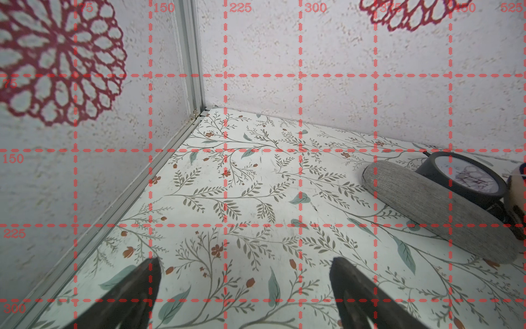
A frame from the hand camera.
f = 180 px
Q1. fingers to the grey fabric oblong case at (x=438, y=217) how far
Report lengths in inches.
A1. 10.3 inches

